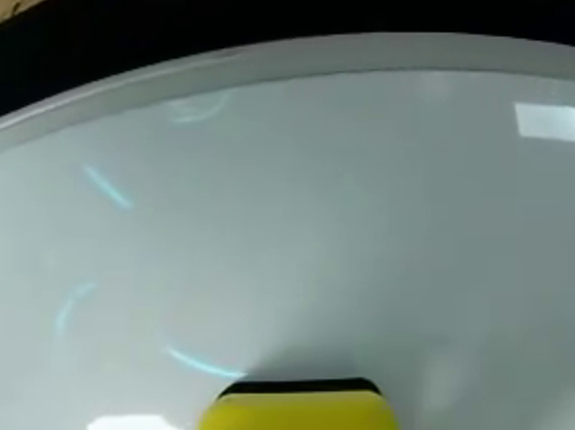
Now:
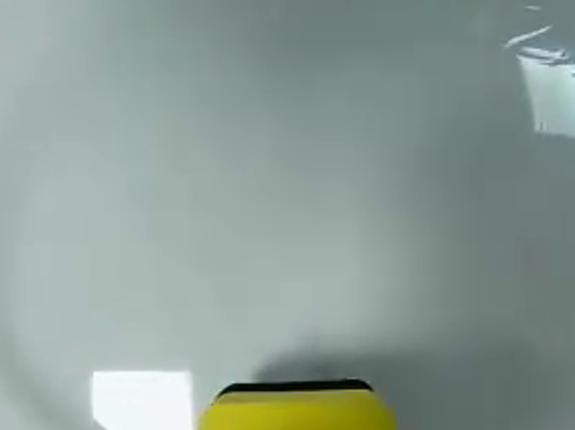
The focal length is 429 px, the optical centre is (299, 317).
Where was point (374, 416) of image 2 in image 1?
moved
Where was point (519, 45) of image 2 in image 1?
out of view
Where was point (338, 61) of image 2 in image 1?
out of view
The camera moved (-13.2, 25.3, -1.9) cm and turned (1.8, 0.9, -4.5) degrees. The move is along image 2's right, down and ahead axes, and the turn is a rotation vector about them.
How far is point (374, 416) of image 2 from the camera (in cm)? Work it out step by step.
In image 1: it moved, so can't triangulate
Depth ≈ 9.4 cm
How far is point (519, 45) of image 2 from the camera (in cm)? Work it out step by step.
In image 1: out of view, so can't triangulate
Depth ≈ 14.2 cm
